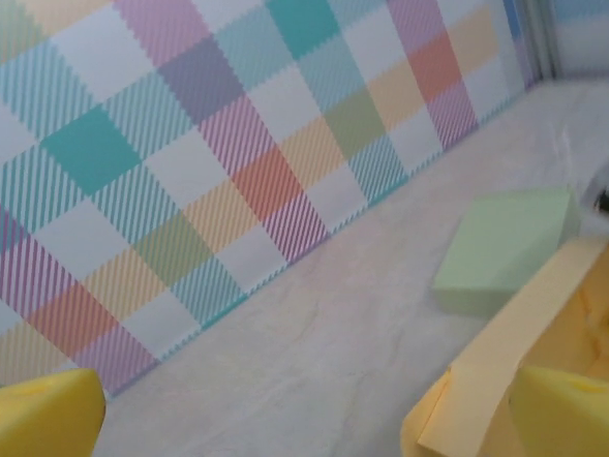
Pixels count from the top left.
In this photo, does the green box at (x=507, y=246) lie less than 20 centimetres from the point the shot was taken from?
No

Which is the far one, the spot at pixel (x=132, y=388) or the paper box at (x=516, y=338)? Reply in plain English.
Of the spot at pixel (x=132, y=388) and the paper box at (x=516, y=338), the one farther from the camera is the spot at pixel (x=132, y=388).

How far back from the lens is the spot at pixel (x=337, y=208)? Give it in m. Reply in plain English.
The spot at pixel (x=337, y=208) is at a depth of 0.692 metres.

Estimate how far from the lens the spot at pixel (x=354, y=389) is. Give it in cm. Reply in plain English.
The camera sees the spot at pixel (x=354, y=389) at a depth of 40.1 centimetres.

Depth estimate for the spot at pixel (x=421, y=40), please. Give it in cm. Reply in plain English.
In camera coordinates, the spot at pixel (x=421, y=40) has a depth of 67.1 centimetres.

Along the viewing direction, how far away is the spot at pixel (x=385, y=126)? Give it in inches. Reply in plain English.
The distance from the camera to the spot at pixel (x=385, y=126) is 27.0 inches.

